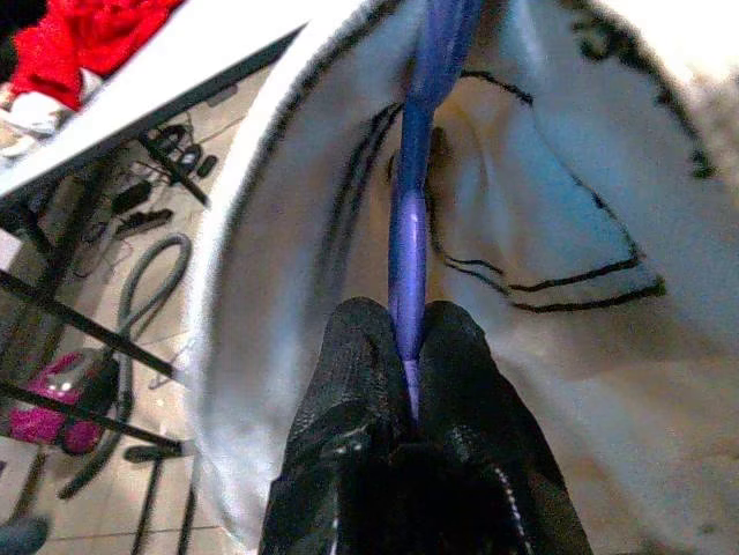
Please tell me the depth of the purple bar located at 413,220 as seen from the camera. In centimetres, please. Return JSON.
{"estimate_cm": 8.3}
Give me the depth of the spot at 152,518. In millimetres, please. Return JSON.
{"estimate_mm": 936}
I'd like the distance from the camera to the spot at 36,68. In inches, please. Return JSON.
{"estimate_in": 23.9}
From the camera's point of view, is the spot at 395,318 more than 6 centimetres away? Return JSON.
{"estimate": true}
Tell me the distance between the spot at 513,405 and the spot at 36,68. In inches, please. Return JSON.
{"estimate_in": 29.9}
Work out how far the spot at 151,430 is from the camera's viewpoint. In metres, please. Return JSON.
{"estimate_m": 1.003}
